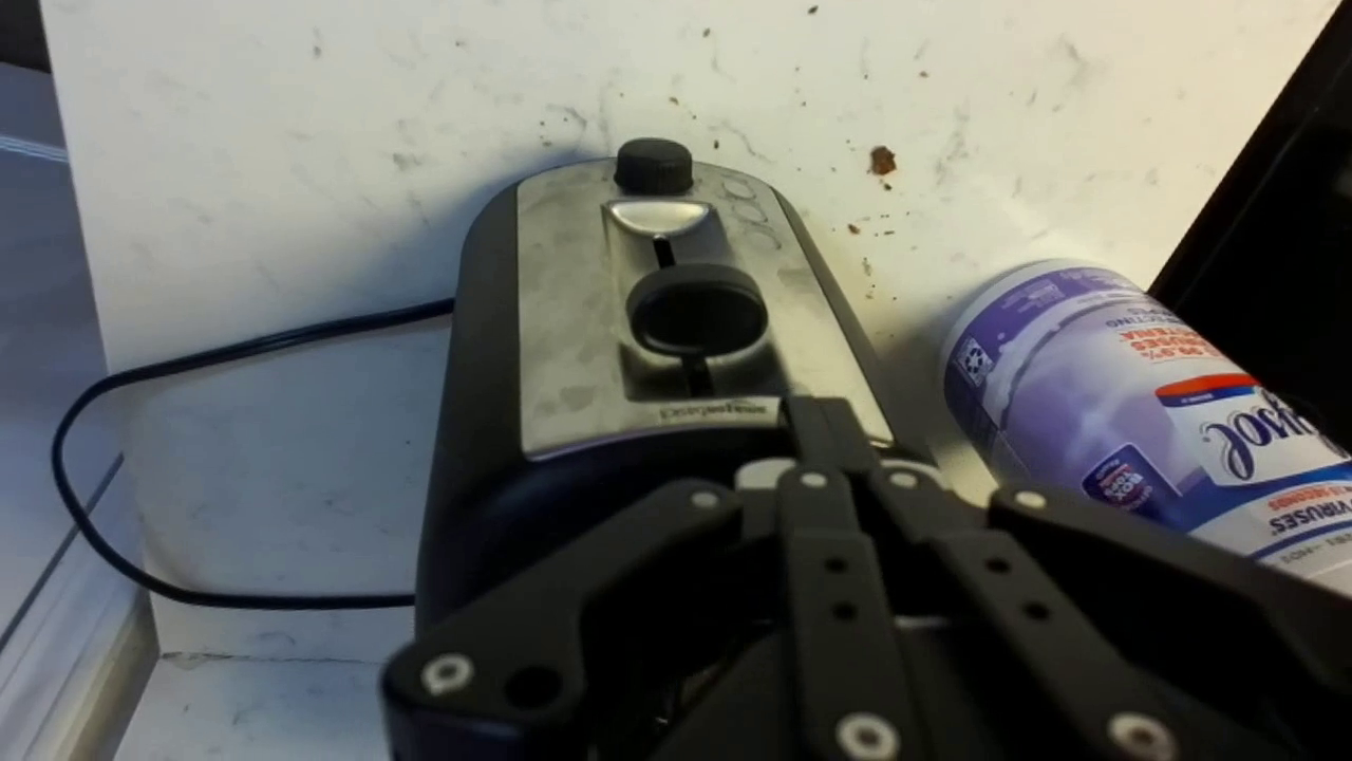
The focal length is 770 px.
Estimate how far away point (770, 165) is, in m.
0.33
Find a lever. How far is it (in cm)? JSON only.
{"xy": [697, 313], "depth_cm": 20.6}
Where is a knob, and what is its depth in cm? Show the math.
Pixel: (654, 167)
Edge pixels: (616, 166), (692, 166)
Size in pixels = 692 − 616 = 76 px
Actual size ≈ 2.8 cm
Distance = focal length × actual size ÷ size in pixels = 770 × 2.8 ÷ 76 = 28.4 cm
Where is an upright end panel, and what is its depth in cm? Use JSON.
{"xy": [569, 317], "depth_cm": 22.6}
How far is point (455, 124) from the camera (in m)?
0.30
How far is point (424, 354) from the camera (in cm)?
36.1
